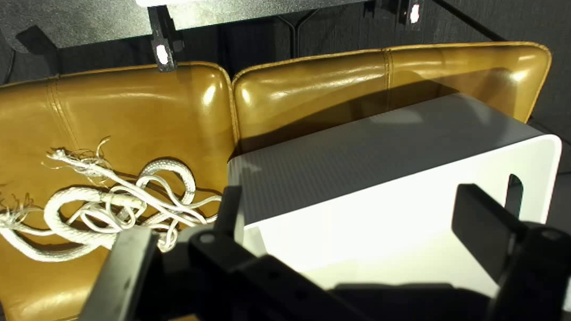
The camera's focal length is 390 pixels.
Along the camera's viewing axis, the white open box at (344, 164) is 48 cm out.
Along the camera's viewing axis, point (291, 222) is 62 cm out.
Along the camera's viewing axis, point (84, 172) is 54 cm out.
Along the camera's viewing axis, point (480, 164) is 58 cm out.
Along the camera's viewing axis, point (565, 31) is 137 cm out.
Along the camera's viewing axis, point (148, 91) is 50 cm out.
